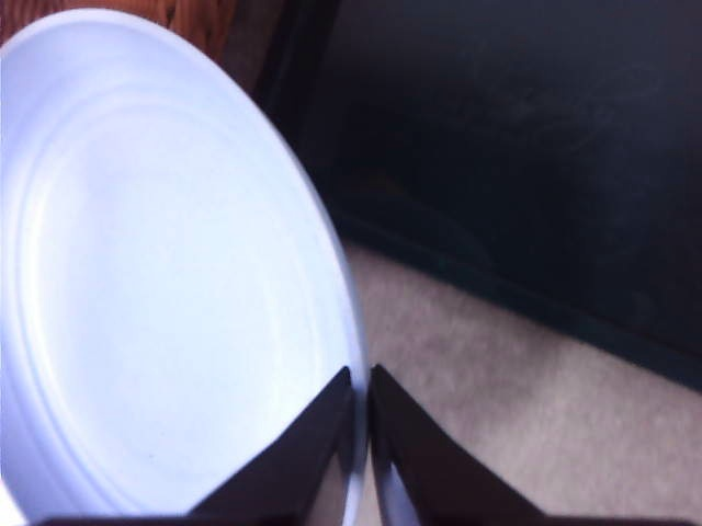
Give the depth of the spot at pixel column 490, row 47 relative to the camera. In camera coordinates, the spot at pixel column 490, row 47 has a depth of 215mm.
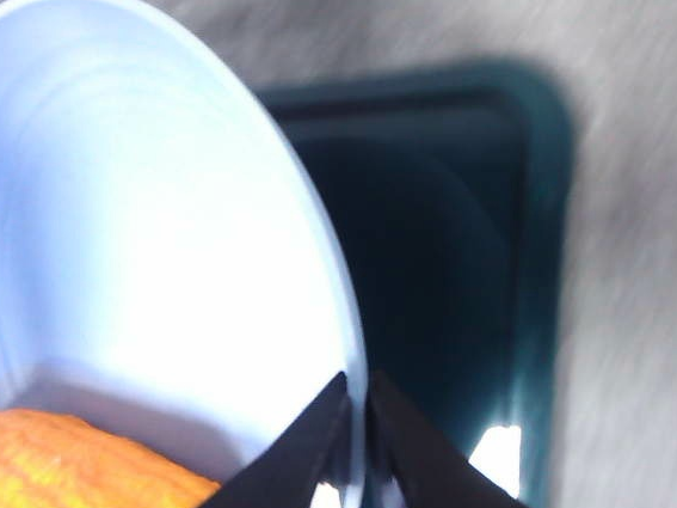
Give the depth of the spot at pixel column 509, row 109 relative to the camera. In camera coordinates, the spot at pixel column 509, row 109 has a depth of 160mm.
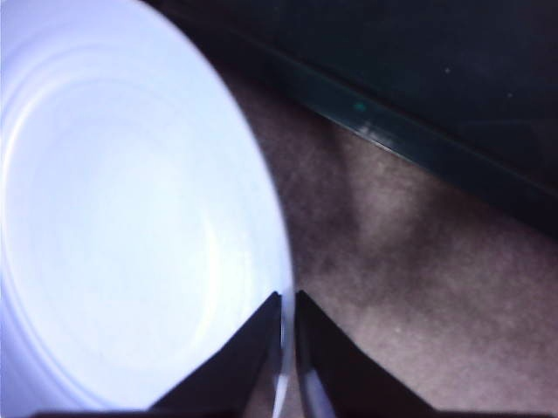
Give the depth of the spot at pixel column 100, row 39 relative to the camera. In camera coordinates, the spot at pixel column 100, row 39 has a depth of 146mm.
